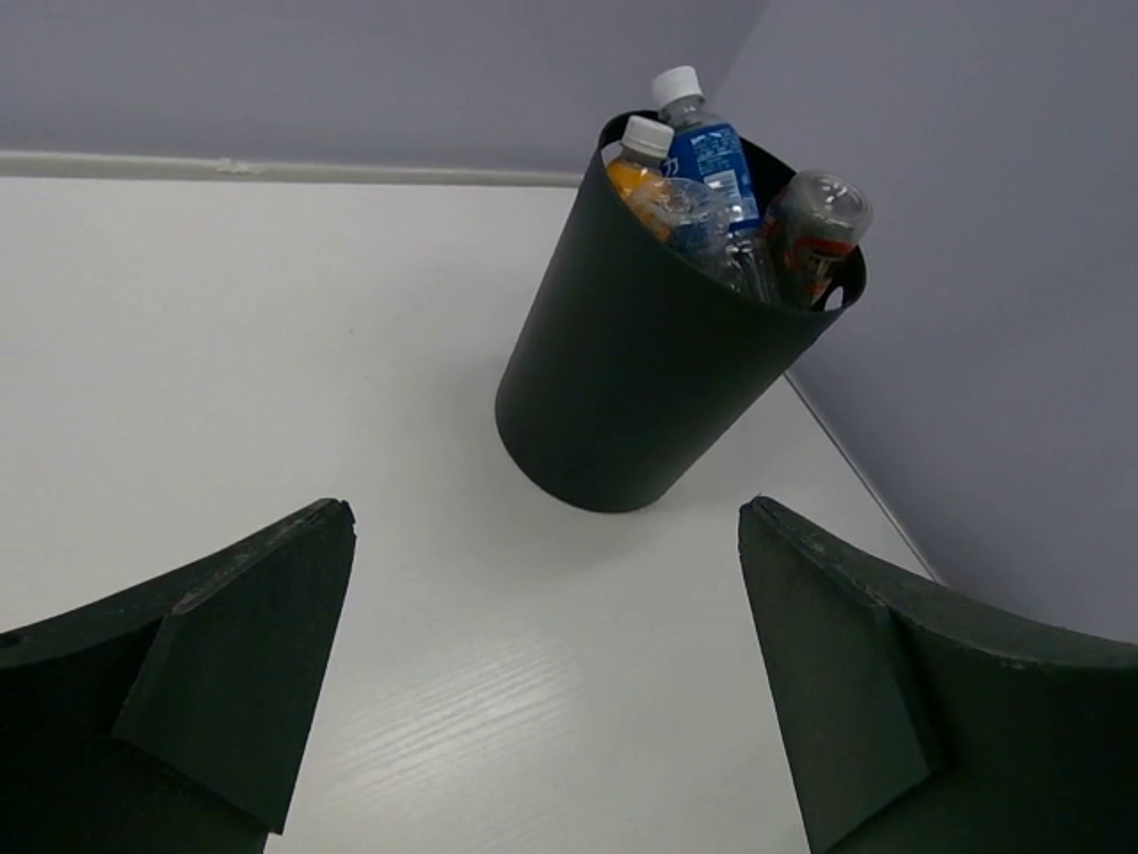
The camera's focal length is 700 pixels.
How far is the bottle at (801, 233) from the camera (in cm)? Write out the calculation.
Real size ≈ 5.9 cm
Opposite edges: (767, 214), (844, 257)
Size in pixels = √((844 − 767)² + (257 − 214)²) = 88 px
Depth = focal length × real size ÷ size in pixels = 700 × 5.9 ÷ 88 = 46.9 cm
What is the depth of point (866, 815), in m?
0.088
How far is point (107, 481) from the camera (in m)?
0.436
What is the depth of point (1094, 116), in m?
0.565
